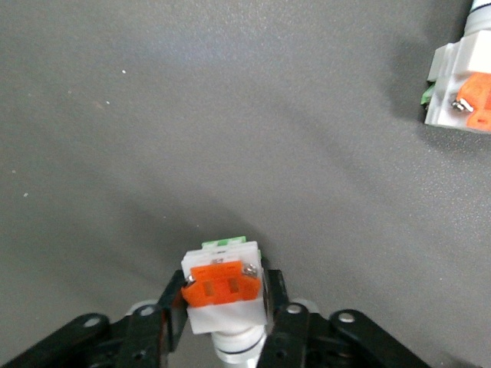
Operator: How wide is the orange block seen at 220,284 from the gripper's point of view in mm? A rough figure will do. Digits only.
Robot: 18
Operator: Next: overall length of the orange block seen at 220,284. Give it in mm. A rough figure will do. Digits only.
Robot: 35
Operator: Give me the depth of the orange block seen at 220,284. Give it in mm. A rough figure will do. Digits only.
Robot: 131
